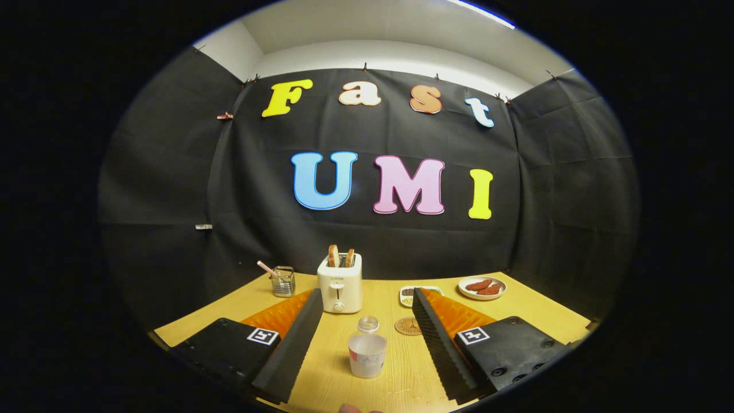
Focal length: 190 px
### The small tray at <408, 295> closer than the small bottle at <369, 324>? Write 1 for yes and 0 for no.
0

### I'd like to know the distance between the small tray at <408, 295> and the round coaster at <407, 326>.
20.7cm.

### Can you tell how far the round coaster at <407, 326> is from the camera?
37.6cm.

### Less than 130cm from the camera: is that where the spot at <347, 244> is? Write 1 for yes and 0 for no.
1

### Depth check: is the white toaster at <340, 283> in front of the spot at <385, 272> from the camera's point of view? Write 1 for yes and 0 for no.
1

